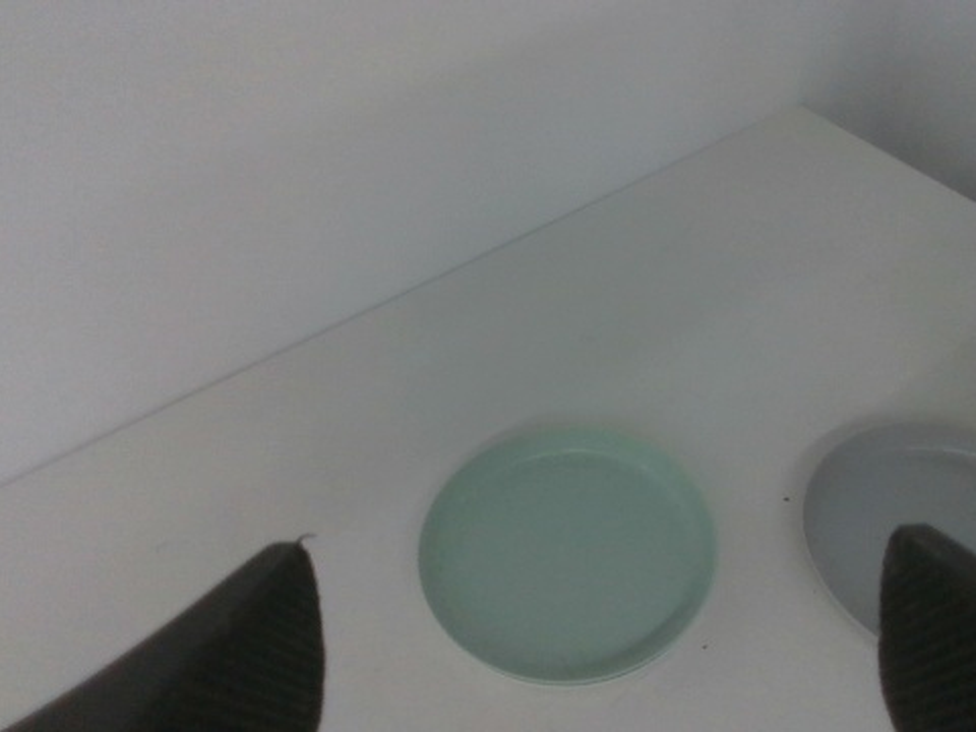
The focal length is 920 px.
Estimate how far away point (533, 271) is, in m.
0.780
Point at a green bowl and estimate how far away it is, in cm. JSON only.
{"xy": [566, 537], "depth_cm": 59.3}
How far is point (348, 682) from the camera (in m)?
0.535
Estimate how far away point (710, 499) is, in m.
0.614
